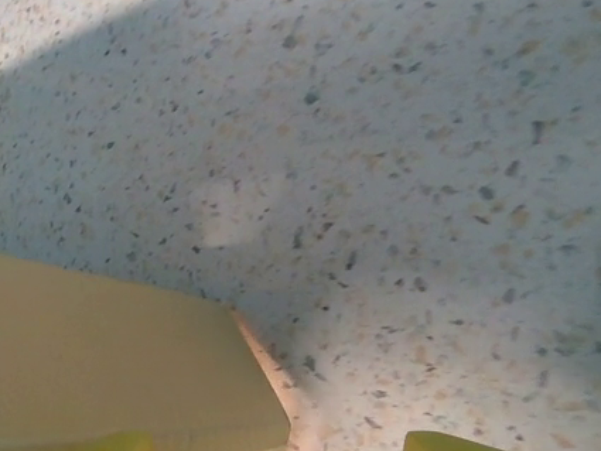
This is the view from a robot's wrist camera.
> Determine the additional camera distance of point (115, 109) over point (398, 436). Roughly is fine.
6 cm
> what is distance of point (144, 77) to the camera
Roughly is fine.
18 cm
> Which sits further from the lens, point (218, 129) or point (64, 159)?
point (64, 159)
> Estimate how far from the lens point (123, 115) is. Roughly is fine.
18 cm
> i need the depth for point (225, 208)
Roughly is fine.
16 cm
